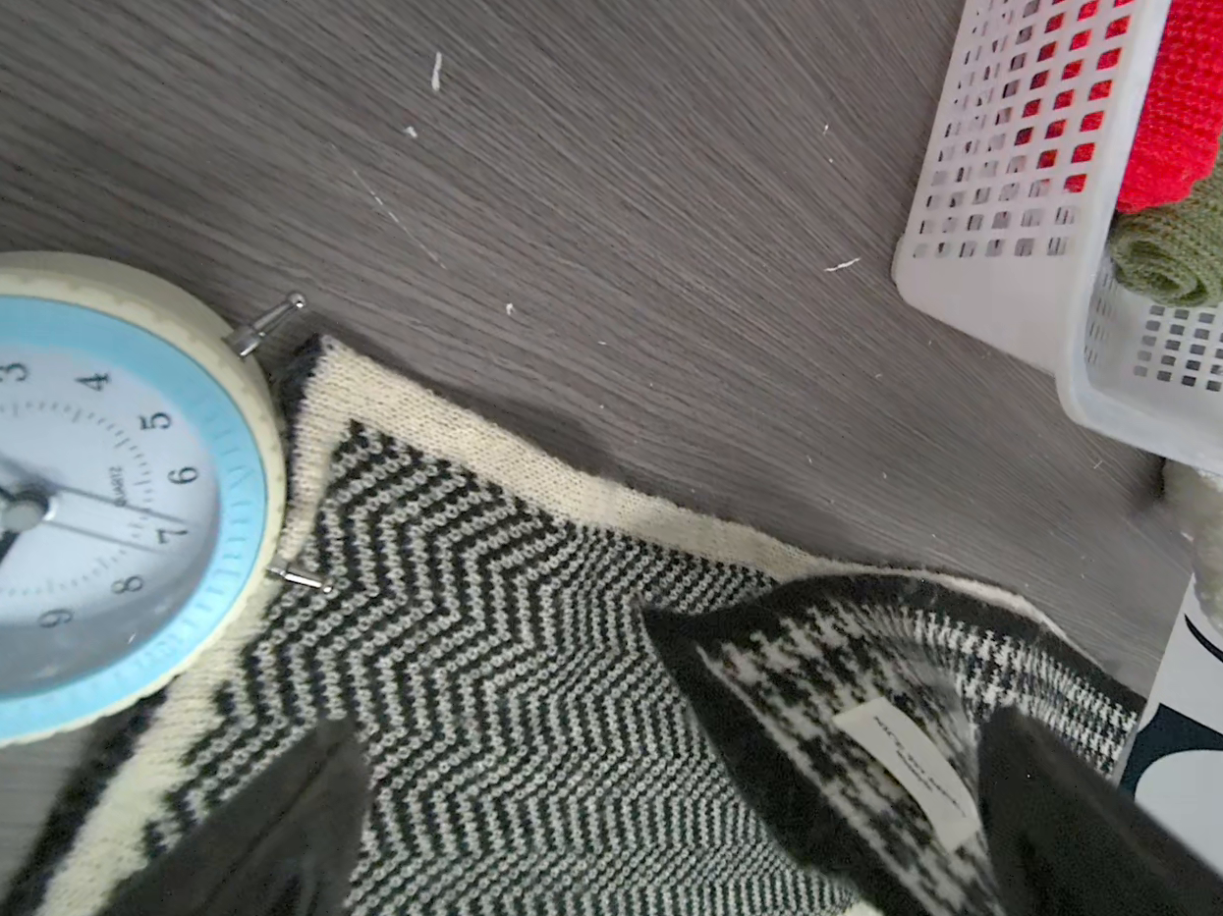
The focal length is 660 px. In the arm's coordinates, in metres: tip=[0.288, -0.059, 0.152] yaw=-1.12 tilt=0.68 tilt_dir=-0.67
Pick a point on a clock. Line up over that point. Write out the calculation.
Clock: pixel (2, 511)
Where the gripper would land: (398, 492)
Offset right in the picture ~ -0.079 m
Offset up in the picture ~ 0.025 m, ignoring height (the point only appears below the landing spot because of the viewpoint)
Picture right, in the arm's axes = (cos(yaw), sin(yaw)) = (cos(-1.12), sin(-1.12)) = (0.436, -0.900)
Picture up, in the arm's axes = (-sin(yaw), cos(yaw)) = (0.900, 0.436)
Move = offset right * picture right + offset up * picture up = -0.079 * (0.436, -0.900) + 0.025 * (0.900, 0.436) = (-0.012, 0.082) m
New position = tip + move = (0.288, -0.059) + (-0.012, 0.082) = (0.276, 0.023) m
Distance to move = sqrt((-0.012)**2 + 0.082**2) = 0.083 m
Lined up to begin with (within 0.02 m)? 0.083 >= 0.02, so no
